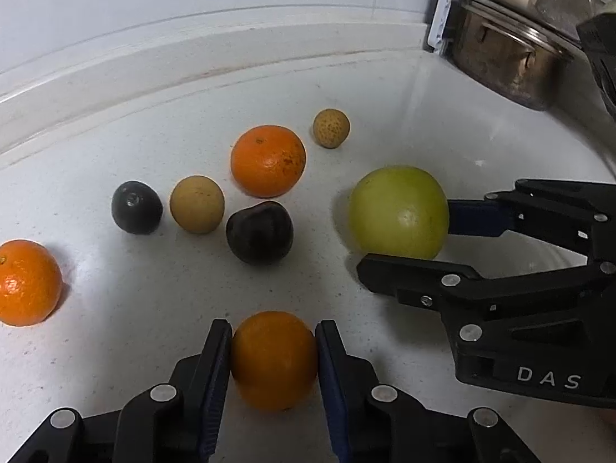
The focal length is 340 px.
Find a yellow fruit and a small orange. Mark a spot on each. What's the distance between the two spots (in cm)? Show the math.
Yellow fruit: pixel (331, 125), depth ~ 21.6 cm
Small orange: pixel (22, 278), depth ~ 11.4 cm
Offset in the image plane ~ 17.1 cm
Depth offset = 21.6 - 11.4 = 10.2 cm
Total distance = sqrt(offset in the image plane**2 + depth offset**2) = sqrt(17.1**2 + 10.2**2) = 19.9 cm
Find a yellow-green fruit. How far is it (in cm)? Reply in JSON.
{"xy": [398, 210], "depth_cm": 13.5}
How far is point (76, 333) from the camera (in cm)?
13.2
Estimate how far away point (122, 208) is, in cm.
15.6
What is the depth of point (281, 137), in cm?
17.5
